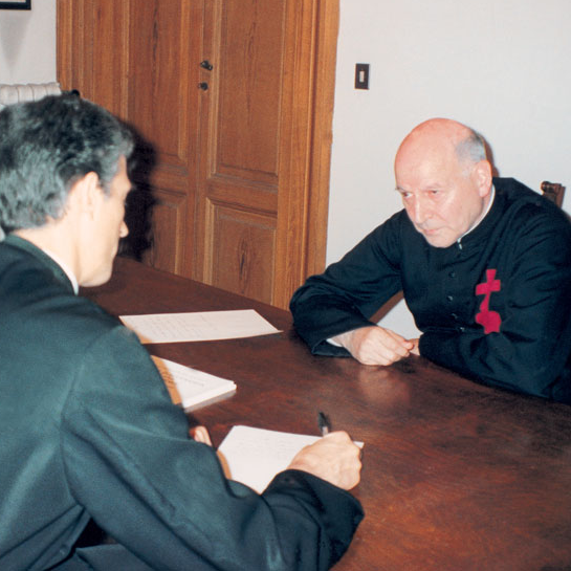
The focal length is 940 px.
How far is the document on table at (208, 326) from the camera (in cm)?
219.3
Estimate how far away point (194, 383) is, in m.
1.775
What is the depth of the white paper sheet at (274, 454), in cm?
151.8
